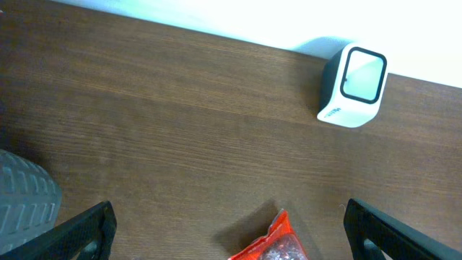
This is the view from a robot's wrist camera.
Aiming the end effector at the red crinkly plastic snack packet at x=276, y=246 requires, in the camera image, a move down.
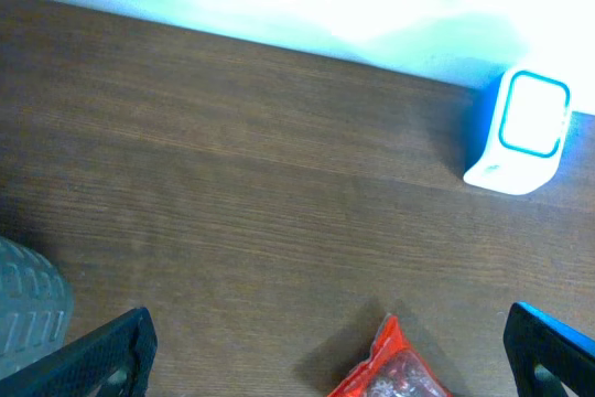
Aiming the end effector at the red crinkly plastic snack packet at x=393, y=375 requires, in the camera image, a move down.
